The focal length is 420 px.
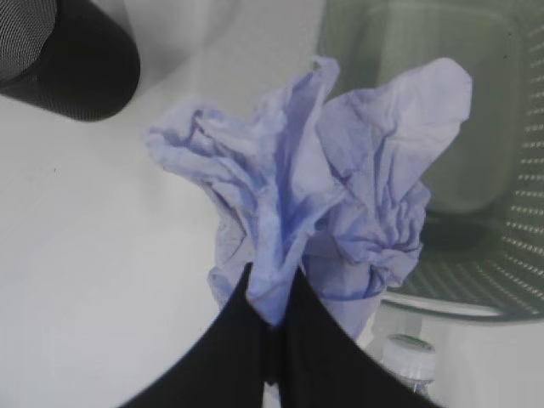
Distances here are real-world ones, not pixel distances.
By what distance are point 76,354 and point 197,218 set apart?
142 millimetres

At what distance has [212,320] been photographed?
31.3cm

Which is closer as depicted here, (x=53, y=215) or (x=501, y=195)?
(x=501, y=195)

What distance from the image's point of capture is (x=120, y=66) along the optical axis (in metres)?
0.295

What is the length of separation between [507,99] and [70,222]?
0.331 meters

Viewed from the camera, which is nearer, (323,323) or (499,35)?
(323,323)

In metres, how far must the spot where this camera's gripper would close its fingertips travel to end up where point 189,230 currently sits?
0.204

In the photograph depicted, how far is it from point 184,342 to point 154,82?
198 mm

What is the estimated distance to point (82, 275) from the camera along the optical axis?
32.4cm

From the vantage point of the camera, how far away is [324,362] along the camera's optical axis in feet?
0.232

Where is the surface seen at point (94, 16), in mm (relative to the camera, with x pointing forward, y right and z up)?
(262, -112, 107)

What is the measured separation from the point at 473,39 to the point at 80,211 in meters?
0.313

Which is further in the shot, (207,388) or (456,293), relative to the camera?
(456,293)

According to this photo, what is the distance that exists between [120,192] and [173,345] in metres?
0.123

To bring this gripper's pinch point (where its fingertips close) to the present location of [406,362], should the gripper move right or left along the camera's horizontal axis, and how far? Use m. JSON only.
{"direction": "right", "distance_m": 0.082}

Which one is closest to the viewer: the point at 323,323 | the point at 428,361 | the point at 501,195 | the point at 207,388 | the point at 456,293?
the point at 207,388

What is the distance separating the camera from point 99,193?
12.76 inches

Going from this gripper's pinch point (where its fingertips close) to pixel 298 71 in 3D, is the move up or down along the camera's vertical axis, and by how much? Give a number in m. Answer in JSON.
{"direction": "up", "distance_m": 0.111}

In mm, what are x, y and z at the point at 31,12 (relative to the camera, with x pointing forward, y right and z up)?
(252, -146, 106)

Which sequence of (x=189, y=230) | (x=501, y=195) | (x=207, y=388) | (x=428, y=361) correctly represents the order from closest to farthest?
(x=207, y=388), (x=428, y=361), (x=501, y=195), (x=189, y=230)

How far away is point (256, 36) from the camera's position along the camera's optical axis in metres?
0.310

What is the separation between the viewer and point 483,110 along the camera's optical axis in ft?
0.946

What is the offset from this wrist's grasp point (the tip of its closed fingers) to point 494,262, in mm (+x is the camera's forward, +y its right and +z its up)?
(146, 141, -22)

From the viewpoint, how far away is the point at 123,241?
12.65 inches

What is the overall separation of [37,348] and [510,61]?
40.6 cm

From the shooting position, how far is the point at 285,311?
9.1 centimetres

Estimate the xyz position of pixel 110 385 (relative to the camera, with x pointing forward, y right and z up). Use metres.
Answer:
(0.320, -0.124, -0.150)
